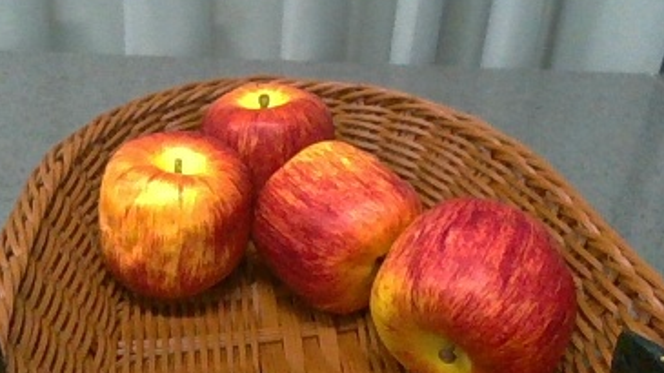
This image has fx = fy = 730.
Prompt: How far to go forward till I'm level with the apples near [324, 219]?
A: 77mm
B: 167mm
C: 16mm
D: 35mm
Response: B

Prompt: need to line the fingers up with the apples near [324, 219], which way, left or right?
A: left
B: right
Response: B

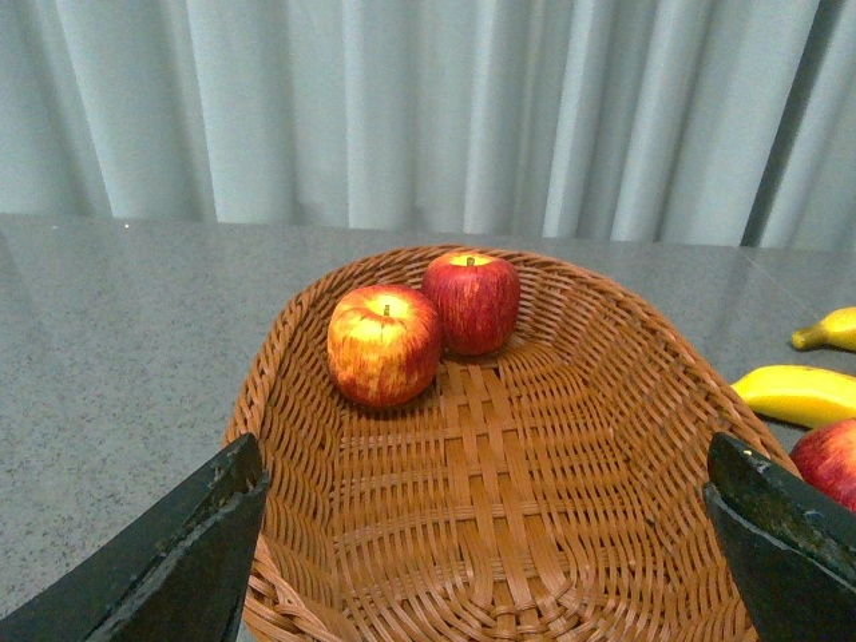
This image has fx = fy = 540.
Prompt: How far to go forward till I'm level with the brown woven wicker basket near [602, 442]?
A: 579mm
B: 300mm
C: 155mm
Response: C

Prompt: need to line the fingers up with the brown woven wicker basket near [602, 442], which way, left or right?
A: left
B: right
Response: B

